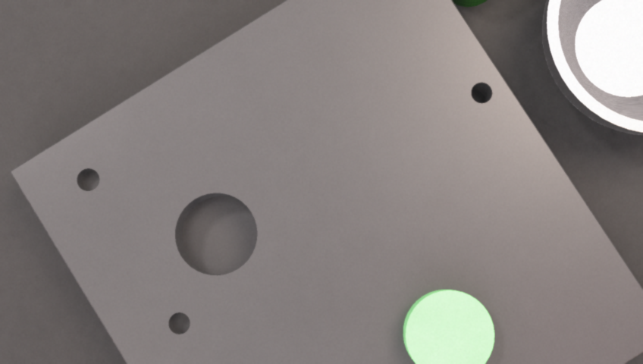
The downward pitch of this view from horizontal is 85°.
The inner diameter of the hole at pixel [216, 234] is 1.3 inches.
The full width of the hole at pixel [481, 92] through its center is 0.3 inches.
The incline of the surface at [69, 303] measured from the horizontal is 0°.
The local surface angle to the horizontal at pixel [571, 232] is 0°.
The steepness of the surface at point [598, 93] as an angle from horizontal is 39°.
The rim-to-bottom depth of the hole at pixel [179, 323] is 0.4 inches.
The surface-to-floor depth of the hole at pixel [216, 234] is 0.7 inches.
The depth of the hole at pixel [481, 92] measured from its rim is 0.7 inches.
